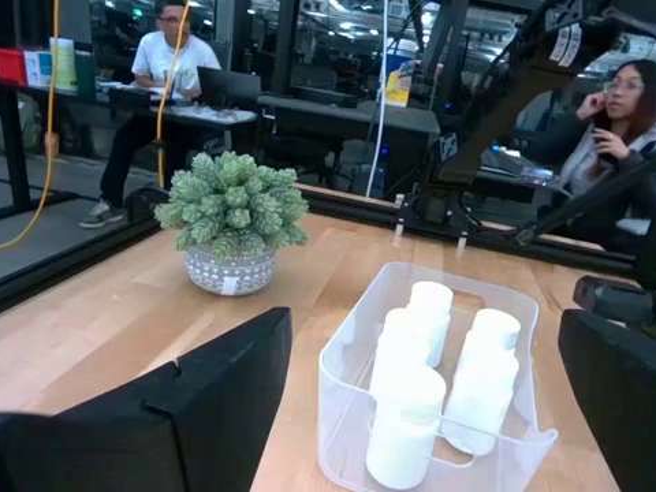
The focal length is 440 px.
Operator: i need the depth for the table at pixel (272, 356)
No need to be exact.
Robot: 10 centimeters.
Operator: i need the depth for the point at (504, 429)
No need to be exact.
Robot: 32 centimeters.
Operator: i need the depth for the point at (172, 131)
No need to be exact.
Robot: 216 centimeters.
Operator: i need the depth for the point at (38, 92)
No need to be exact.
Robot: 217 centimeters.
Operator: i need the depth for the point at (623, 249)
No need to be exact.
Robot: 77 centimeters.
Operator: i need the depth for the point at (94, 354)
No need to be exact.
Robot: 37 centimeters.
